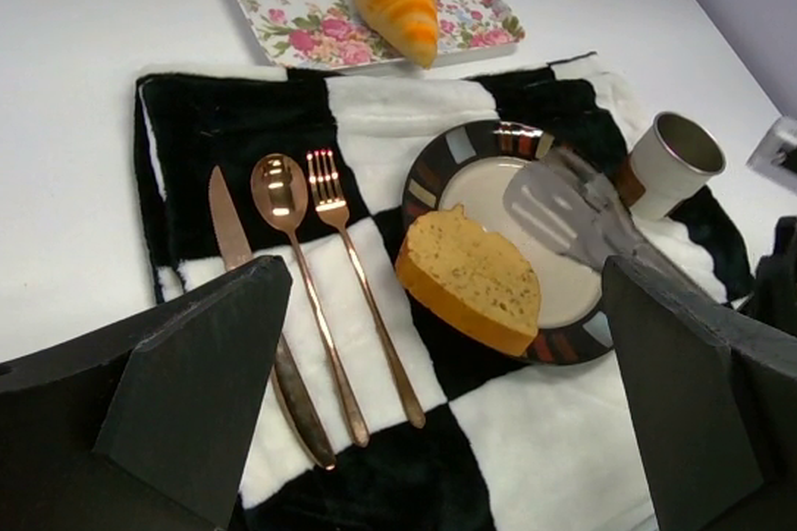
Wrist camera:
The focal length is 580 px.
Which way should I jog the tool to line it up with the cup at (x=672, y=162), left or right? I'd say right.
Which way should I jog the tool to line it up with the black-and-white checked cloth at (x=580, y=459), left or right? I'd say right.
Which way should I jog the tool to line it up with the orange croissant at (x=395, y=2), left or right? I'd say left.
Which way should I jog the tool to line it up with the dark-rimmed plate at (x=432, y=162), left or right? I'd say left.
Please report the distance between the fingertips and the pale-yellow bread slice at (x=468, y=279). Approximately 24.8 centimetres.
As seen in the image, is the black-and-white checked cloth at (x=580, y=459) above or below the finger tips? The black-and-white checked cloth at (x=580, y=459) appears below the finger tips in the image.
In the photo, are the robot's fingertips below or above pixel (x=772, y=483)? The robot's fingertips appear above pixel (x=772, y=483) in the photo.
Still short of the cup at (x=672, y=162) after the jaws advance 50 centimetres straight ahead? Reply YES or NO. NO
